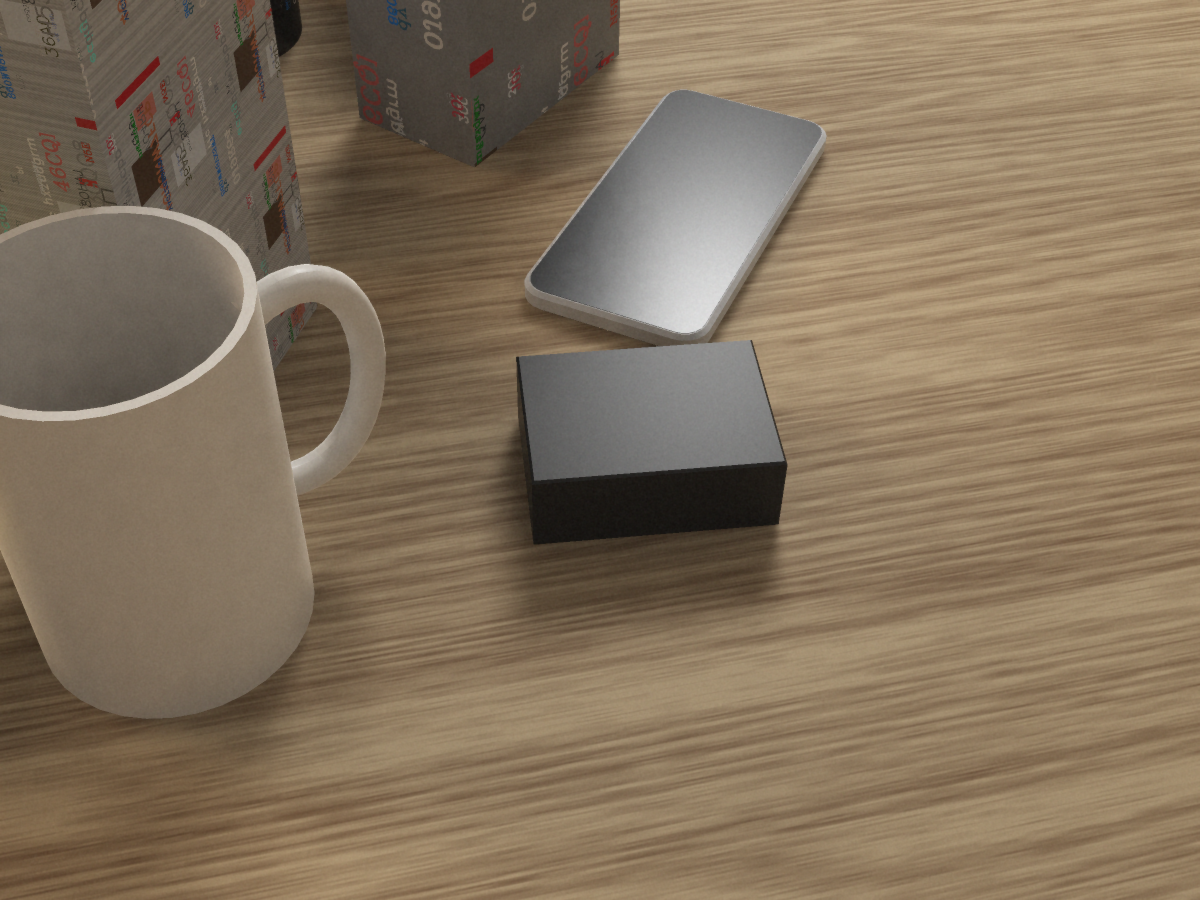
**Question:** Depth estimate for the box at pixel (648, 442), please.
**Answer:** 17.7 in

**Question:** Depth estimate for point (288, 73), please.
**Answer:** 25.0 in

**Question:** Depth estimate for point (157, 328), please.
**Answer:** 16.2 in

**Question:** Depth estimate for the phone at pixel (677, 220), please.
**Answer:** 21.9 in

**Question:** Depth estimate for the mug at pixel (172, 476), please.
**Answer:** 13.9 in

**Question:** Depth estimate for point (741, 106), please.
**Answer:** 24.0 in

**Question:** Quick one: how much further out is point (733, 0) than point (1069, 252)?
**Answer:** 4.9 in

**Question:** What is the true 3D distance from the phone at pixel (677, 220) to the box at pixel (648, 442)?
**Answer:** 5.4 in

